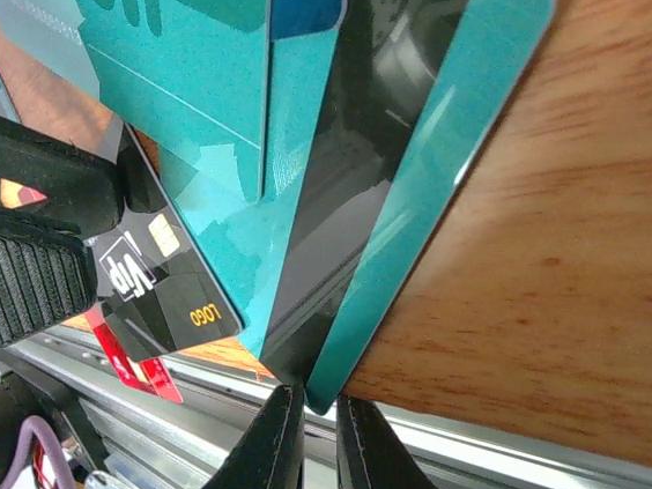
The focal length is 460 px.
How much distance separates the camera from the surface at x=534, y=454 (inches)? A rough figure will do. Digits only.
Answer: 3
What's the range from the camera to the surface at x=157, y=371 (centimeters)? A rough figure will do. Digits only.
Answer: 16
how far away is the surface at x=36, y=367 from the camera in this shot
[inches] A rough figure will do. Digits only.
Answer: 12
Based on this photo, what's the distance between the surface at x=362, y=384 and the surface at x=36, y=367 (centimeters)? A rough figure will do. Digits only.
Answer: 31
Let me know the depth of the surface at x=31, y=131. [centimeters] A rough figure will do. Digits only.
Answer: 10
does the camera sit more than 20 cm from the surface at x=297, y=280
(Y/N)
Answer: N
